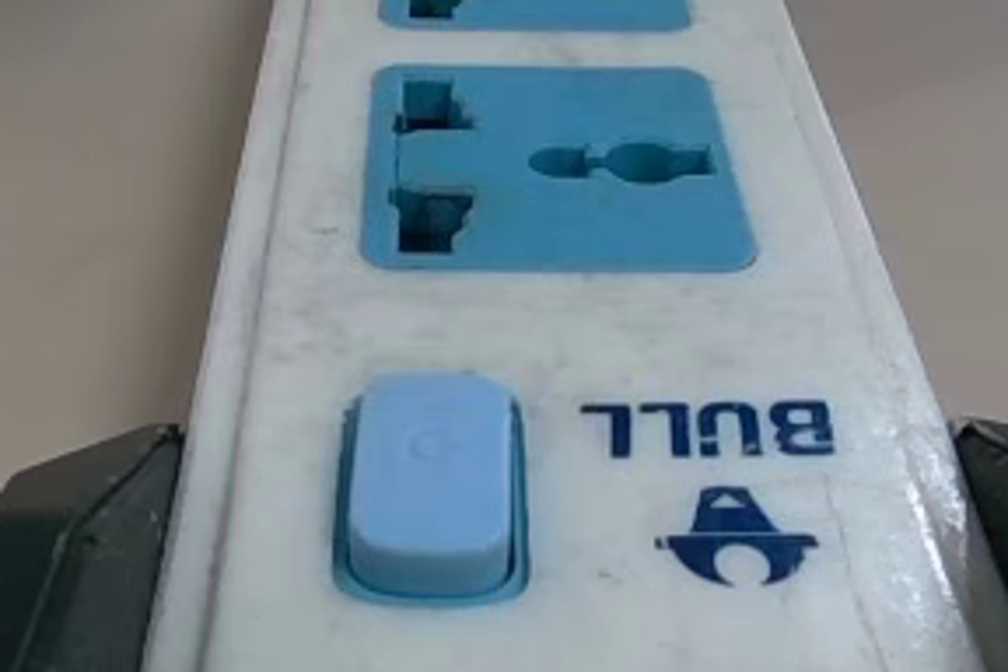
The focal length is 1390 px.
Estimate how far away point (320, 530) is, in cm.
9.0
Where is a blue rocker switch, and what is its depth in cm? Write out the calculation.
Location: (435, 456)
Edges: (341, 488), (519, 488)
Span in pixels = 519 - 341 = 178 px
Physical span ~ 1.1 cm
Distance from the camera = focal length * physical span / span in pixels = 1390 * 1.1 / 178 = 8.6 cm
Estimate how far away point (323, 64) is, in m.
0.137
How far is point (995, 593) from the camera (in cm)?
8.7
